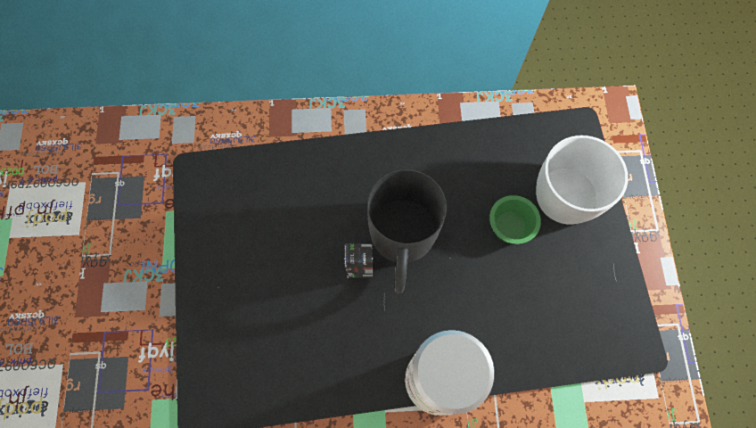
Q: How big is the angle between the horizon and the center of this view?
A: 71°
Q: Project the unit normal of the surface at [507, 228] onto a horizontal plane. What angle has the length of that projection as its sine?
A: 0°
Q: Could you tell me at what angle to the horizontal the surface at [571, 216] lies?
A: 86°
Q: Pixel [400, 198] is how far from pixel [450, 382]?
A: 231 mm
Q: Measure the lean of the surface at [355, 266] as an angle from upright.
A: 1°
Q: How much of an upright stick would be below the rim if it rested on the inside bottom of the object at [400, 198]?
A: 76 mm
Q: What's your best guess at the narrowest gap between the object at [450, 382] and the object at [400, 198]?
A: 55 mm
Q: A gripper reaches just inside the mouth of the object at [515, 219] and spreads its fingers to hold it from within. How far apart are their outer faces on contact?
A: 45 mm
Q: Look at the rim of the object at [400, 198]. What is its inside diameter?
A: 74 mm
